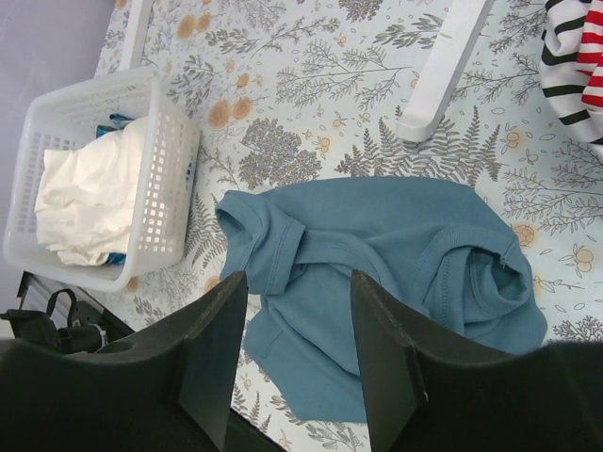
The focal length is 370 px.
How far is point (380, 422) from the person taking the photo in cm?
9.2

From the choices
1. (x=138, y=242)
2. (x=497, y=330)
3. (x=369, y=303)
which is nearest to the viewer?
(x=369, y=303)

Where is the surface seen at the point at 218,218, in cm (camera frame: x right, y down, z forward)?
(-9.2, -1.2, 40.9)

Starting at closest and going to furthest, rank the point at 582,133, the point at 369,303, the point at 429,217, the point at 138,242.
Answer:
1. the point at 369,303
2. the point at 582,133
3. the point at 429,217
4. the point at 138,242

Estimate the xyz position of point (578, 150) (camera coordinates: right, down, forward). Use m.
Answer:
(0.214, -0.062, 0.283)

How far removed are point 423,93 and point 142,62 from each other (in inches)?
19.73

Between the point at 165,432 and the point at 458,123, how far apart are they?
342 mm

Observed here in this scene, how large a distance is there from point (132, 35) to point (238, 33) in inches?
9.24

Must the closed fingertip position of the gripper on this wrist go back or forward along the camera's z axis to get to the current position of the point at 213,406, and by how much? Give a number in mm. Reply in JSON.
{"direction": "back", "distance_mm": 57}

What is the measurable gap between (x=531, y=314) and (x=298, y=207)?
0.23 metres

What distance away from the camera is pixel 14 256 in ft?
1.81

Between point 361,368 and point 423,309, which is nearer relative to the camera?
point 361,368

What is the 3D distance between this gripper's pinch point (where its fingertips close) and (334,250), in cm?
20.1

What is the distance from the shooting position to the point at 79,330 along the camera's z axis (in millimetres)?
549

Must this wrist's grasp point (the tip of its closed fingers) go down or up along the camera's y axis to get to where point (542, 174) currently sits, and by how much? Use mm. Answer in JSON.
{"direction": "up", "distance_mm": 64}

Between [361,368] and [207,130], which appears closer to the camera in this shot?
[361,368]

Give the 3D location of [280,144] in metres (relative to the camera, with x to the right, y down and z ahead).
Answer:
(-0.026, -0.102, 0.440)

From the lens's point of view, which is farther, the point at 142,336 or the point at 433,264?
the point at 433,264

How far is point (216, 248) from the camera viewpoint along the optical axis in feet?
1.56

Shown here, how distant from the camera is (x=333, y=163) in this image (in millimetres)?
399

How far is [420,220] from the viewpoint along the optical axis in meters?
0.32

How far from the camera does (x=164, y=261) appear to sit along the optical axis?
18.24 inches

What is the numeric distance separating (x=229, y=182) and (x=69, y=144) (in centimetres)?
34.9

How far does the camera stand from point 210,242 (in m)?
0.48

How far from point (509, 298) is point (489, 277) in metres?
0.02

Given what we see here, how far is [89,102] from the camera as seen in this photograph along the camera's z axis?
1.723 feet

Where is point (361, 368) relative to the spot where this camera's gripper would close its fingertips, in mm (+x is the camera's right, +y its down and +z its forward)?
(21, 27, -27)
